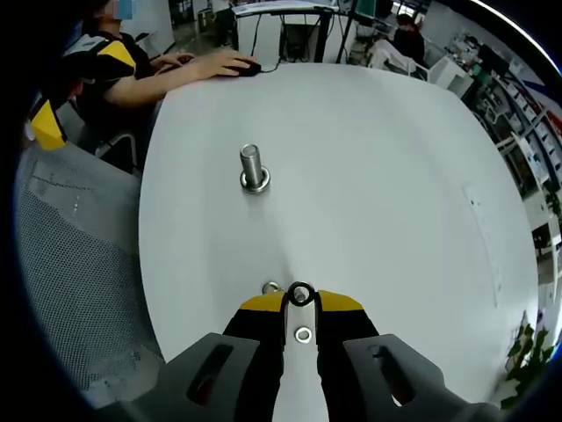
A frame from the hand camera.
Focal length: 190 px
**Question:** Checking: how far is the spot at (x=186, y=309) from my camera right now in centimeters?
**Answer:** Roughly 16.8 cm.

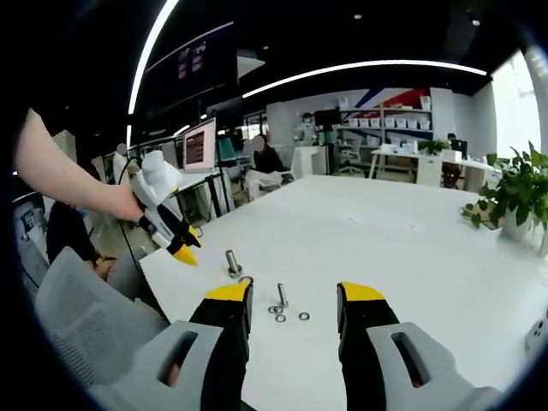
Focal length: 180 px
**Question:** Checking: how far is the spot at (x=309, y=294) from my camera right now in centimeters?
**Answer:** Roughly 32.3 cm.

